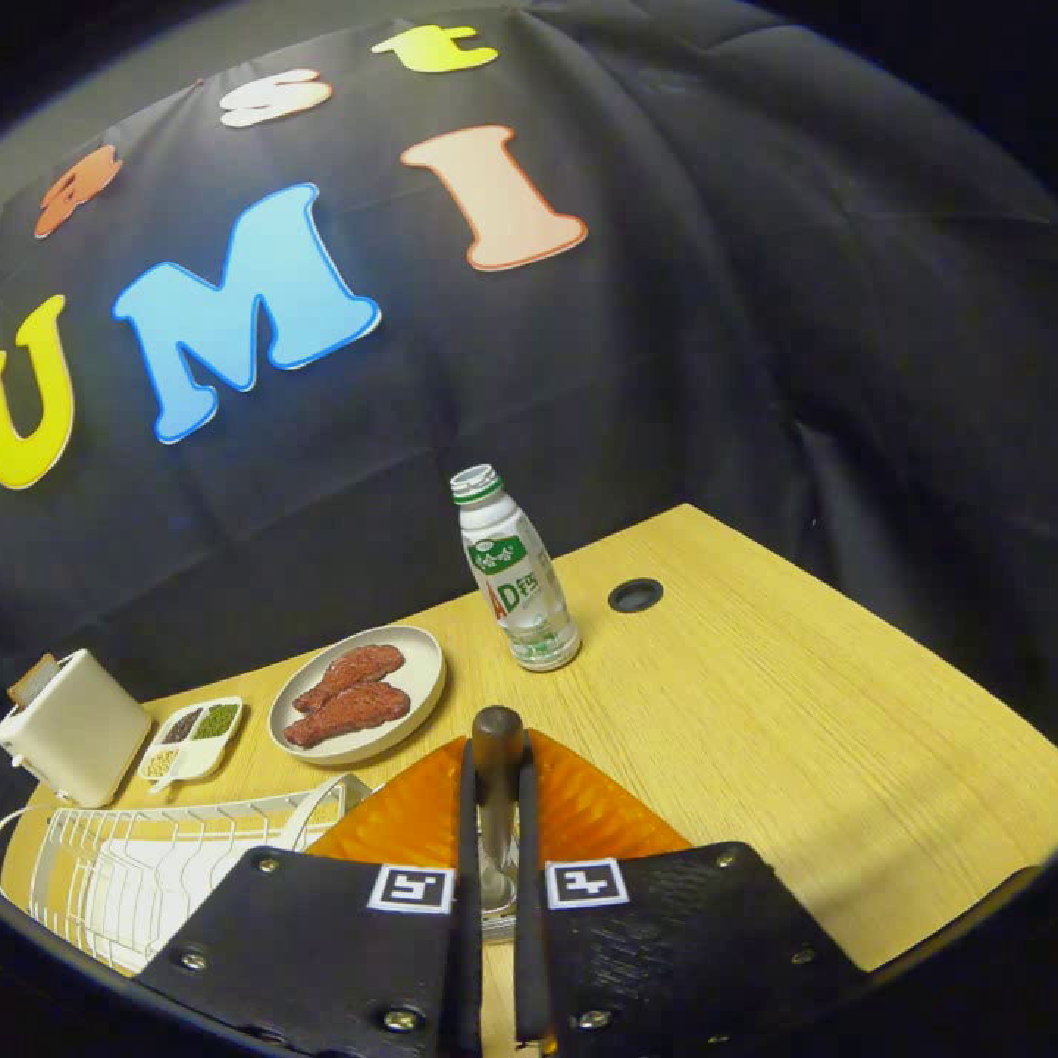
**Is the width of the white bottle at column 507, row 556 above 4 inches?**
No.

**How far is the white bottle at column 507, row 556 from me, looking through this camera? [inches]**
Around 13.3 inches.

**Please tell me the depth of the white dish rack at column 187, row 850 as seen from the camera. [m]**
It's about 0.270 meters away.

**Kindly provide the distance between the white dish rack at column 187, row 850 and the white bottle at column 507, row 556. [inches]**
Looks like 16.4 inches.

